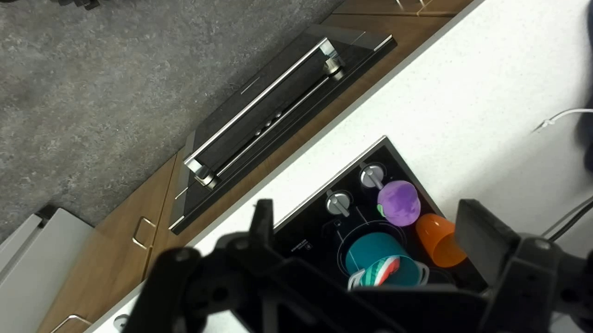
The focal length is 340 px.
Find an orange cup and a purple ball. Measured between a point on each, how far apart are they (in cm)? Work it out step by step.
Orange cup: pixel (435, 228), depth ≈ 58.0 cm
Purple ball: pixel (398, 200), depth ≈ 53.8 cm
Difference across the image ≈ 9.1 cm
Depth difference = 58.0 − 53.8 = 4.2 cm
Distance = √(difference across the image² + depth difference²) = √(9.1² + 4.2²) = 10.0 cm
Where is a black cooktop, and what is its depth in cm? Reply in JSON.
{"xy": [312, 231], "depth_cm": 60.2}
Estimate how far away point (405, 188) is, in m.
0.54
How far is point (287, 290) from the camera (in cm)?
8.7
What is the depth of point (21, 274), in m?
1.05
